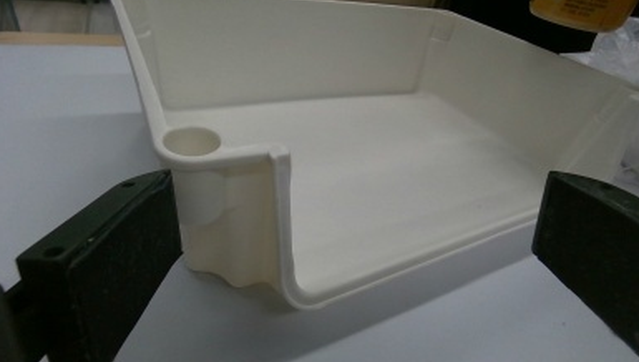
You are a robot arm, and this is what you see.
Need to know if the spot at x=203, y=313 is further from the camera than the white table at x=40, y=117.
nope
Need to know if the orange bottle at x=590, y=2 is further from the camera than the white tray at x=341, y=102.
nope
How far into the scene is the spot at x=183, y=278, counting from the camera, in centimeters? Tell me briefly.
Seen from the camera, the spot at x=183, y=278 lies at a depth of 16.7 centimeters.
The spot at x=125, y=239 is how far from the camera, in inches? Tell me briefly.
The camera sees the spot at x=125, y=239 at a depth of 2.5 inches.
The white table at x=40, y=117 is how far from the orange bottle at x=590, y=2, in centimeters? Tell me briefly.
Between the orange bottle at x=590, y=2 and the white table at x=40, y=117, the distance is 36.8 centimeters.
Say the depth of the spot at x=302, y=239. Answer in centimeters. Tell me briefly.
The spot at x=302, y=239 is at a depth of 19.4 centimeters.
